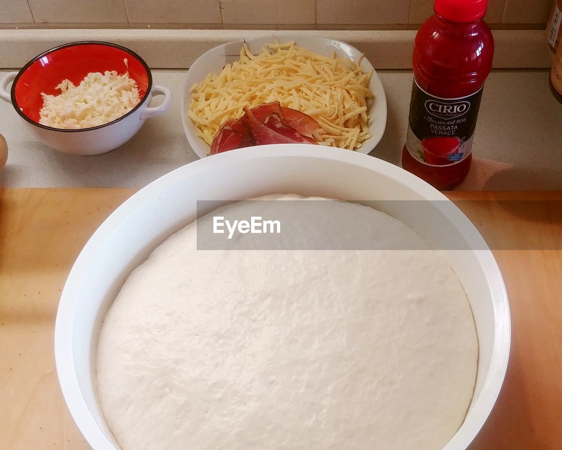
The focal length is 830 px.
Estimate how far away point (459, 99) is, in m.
0.82
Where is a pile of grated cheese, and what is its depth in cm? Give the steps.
Pixel: (290, 88)
Edges: (192, 87), (371, 97)
Apparent size = √((371 − 192)² + (97 − 87)²) = 179 px
Actual size ≈ 20.5 cm
Distance from the camera = focal length × actual size ÷ apparent size = 830 × 20.5 ÷ 179 = 95.1 cm
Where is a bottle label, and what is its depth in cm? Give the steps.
Pixel: (441, 126)
Edges: (421, 161), (482, 87)
Apparent size = √((482 − 421)² + (161 − 87)²) = 96 px
Actual size ≈ 9.9 cm
Distance from the camera = focal length × actual size ÷ apparent size = 830 × 9.9 ÷ 96 = 85.6 cm
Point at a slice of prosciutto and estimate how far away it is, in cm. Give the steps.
Pixel: (265, 128)
Edges: (214, 136), (315, 121)
Apparent size = √((315 − 214)² + (136 − 121)²) = 102 px
Actual size ≈ 10.8 cm
Distance from the camera = focal length × actual size ÷ apparent size = 830 × 10.8 ÷ 102 = 87.9 cm
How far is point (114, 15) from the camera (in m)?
1.05
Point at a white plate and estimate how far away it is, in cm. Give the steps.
Pixel: (255, 46)
Edges: (186, 78), (381, 83)
Apparent size = √((381 − 186)² + (83 − 78)²) = 195 px
Actual size ≈ 23.5 cm
Distance from the camera = focal length × actual size ÷ apparent size = 830 × 23.5 ÷ 195 = 100.0 cm
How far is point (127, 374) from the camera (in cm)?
71.8
